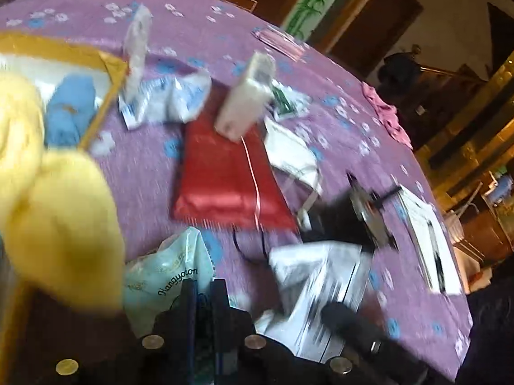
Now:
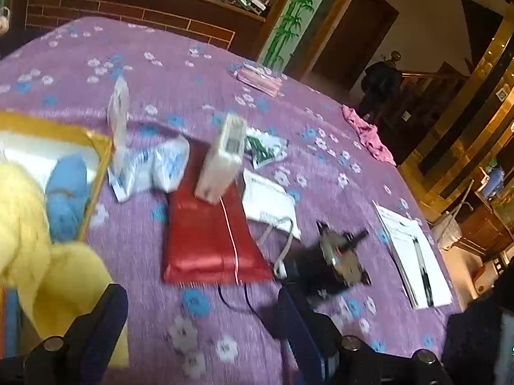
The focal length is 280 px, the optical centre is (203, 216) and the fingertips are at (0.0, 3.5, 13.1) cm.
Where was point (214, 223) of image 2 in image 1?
[234, 160]
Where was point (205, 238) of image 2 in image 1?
[224, 175]
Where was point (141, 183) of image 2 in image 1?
[155, 113]
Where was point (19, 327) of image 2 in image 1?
out of view
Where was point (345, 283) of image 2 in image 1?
[375, 242]
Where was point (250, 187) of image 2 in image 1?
[272, 135]
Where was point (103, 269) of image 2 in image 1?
[104, 187]
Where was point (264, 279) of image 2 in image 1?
[286, 229]
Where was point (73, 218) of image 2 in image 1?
[74, 135]
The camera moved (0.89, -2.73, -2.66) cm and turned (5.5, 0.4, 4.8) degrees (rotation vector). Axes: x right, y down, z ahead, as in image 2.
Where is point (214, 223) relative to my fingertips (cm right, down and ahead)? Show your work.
In image 1: (234, 160)
Lens distortion: small
Corrected for the turn = (234, 160) rotated by (-5.5, -0.4, -4.8) degrees = (228, 185)
Disparity in y = 185 - 223 = -38 px
Pixels from centre = 185 - 216 = -31 px
Depth = (focal length * move down - pixels from centre * move ahead) / disparity = (280 * (-2.73) - (-31) * (-2.66)) / (-38) = (-764.4 - 82.46) / (-38) = -846.86 / (-38) = 22.3 cm
Right of the camera = (x - centre x) * depth / focal length = (214 - 203) * 22.3 / 280 = 0.9 cm
Down from the camera = (y - centre y) * depth / focal length = (223 - 216) * 22.3 / 280 = 0.6 cm
From the fingertips = (right, down, depth) - fingertips = (0.9, 0.6, 22.3) - (0.0, 3.5, 13.1) = (0.9, -2.9, 9.2) cm
Between the fingers? no
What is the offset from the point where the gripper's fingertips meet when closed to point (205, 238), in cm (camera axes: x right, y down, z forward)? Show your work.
In image 1: (224, 175)
Lens distortion: small
Corrected for the turn = (224, 175) rotated by (-5.5, -0.4, -4.8) degrees = (219, 201)
Disparity in y = 201 - 238 = -37 px
Pixels from centre = 201 - 216 = -15 px
Depth = (focal length * move down - pixels from centre * move ahead) / disparity = (280 * (-2.73) - (-15) * (-2.66)) / (-37) = (-764.4 - 39.9) / (-37) = -804.3 / (-37) = 21.7 cm
Right of the camera = (x - centre x) * depth / focal length = (205 - 203) * 21.7 / 280 = 0.2 cm
Down from the camera = (y - centre y) * depth / focal length = (238 - 216) * 21.7 / 280 = 1.7 cm
From the fingertips = (right, down, depth) - fingertips = (0.2, 1.7, 21.7) - (0.0, 3.5, 13.1) = (0.2, -1.8, 8.6) cm
Between the fingers? no
